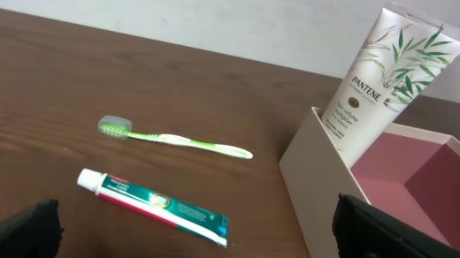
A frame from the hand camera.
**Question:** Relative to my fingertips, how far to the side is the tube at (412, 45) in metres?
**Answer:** 0.172 to the right

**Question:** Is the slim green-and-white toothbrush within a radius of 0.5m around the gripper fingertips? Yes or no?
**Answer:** yes

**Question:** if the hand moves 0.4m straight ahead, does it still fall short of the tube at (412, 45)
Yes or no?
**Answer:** no

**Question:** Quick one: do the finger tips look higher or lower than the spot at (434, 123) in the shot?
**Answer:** lower

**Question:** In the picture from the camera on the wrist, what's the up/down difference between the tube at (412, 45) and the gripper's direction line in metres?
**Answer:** 0.021 up

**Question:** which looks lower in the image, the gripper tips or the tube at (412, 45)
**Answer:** the gripper tips

